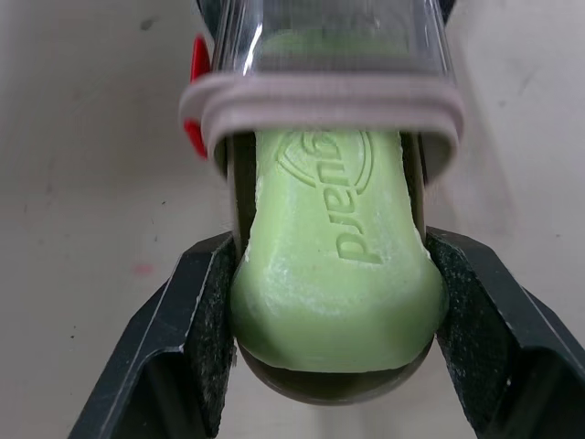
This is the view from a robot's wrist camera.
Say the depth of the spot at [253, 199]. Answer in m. 0.089 meters or so.
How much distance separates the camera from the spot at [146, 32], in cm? Maybe 13.7 centimeters.
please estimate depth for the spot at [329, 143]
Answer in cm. Looks like 8.0 centimeters.
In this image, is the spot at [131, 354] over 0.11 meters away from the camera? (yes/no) No
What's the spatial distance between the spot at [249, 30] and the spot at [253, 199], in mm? Around 39 millimeters, point to point.
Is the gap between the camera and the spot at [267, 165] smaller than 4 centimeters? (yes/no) No
